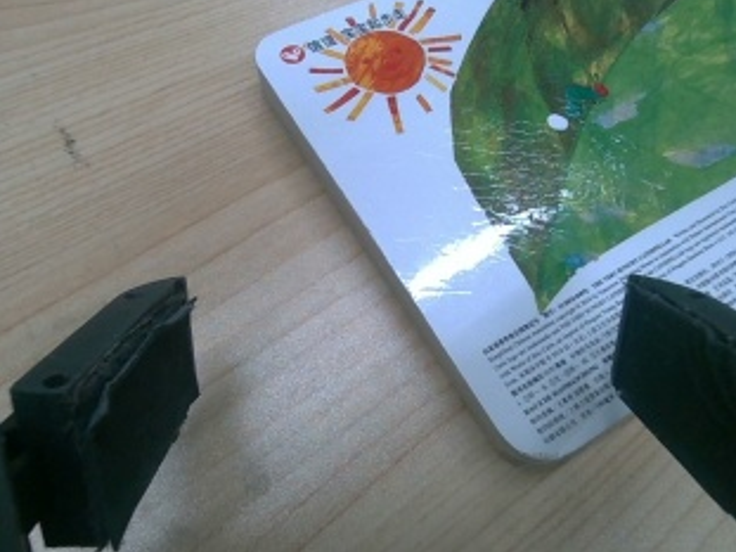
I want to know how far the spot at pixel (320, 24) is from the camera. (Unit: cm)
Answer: Roughly 14.3 cm.
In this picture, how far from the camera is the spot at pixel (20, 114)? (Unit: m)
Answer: About 0.138 m from the camera.
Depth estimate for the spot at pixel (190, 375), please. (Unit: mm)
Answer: Roughly 89 mm.
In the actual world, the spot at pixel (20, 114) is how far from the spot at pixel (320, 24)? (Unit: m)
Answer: About 0.087 m apart.
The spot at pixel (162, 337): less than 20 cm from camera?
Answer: Yep.
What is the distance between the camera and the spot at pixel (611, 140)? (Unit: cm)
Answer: Roughly 13.3 cm from the viewpoint.
